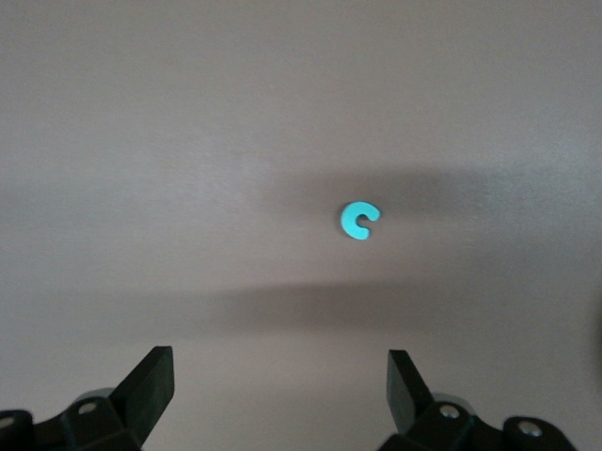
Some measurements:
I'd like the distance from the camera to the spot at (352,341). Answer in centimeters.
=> about 25.6 centimeters
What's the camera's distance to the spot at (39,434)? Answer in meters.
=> about 0.100 meters
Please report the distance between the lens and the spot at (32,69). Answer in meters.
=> about 0.238 meters
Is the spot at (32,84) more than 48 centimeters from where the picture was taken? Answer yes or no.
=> no
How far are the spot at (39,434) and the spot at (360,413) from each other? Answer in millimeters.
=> about 213 millimeters
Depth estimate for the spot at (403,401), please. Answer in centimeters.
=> about 12.4 centimeters
